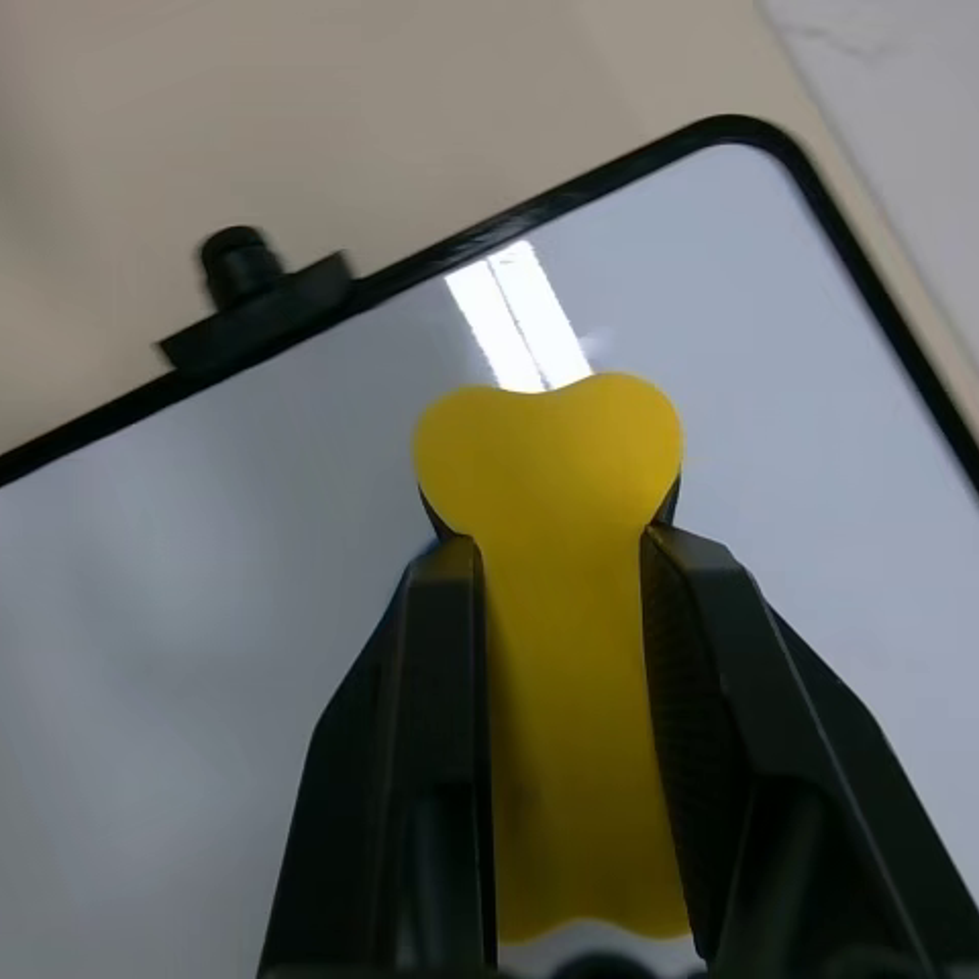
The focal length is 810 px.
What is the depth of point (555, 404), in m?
0.101
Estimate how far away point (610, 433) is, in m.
0.099
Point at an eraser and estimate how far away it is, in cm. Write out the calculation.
Position in the image: (553, 614)
Opposite edges: (546, 392), (567, 924)
Apparent size = sqrt((567 - 546)**2 + (924 - 392)**2) = 532 px
Physical size ~ 6.1 cm
Distance from the camera = focal length * physical size / apparent size = 810 * 6.1 / 532 = 9.3 cm
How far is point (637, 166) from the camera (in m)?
0.126
